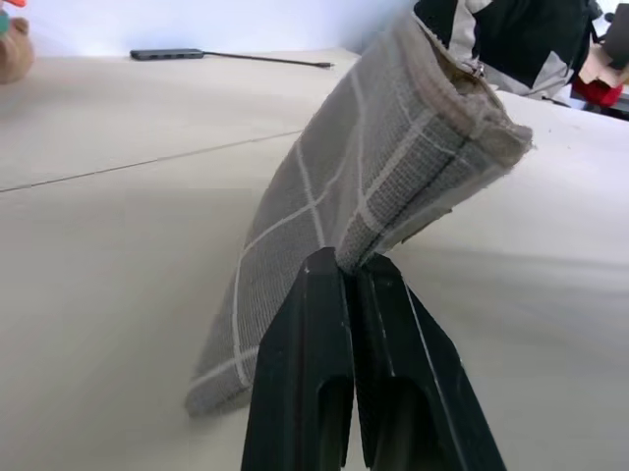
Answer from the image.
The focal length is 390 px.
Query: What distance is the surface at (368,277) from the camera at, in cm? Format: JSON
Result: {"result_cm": 7.1}
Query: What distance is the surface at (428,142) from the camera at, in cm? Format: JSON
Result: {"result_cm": 6.4}
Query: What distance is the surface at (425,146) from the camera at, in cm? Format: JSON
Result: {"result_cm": 6.4}
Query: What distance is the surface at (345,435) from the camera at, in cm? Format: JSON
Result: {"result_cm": 6.3}
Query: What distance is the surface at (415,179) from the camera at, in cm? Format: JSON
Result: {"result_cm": 6.6}
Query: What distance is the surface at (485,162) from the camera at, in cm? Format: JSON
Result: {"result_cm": 6.2}
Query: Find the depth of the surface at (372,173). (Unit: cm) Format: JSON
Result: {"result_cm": 7.4}
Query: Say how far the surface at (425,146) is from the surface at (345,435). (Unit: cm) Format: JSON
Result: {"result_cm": 4.9}
